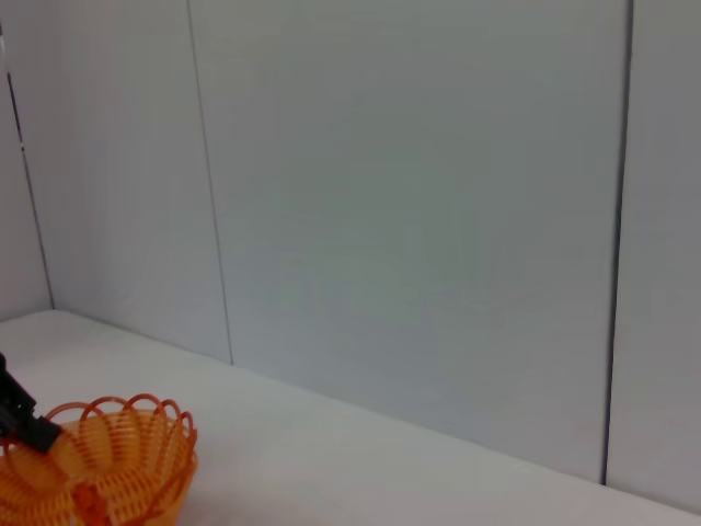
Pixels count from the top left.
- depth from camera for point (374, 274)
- 55.2 centimetres
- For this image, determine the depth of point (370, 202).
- 53.3 centimetres
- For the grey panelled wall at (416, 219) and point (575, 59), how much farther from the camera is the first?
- 10.3 centimetres
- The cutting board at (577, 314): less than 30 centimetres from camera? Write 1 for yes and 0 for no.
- There isn't a cutting board in this view.
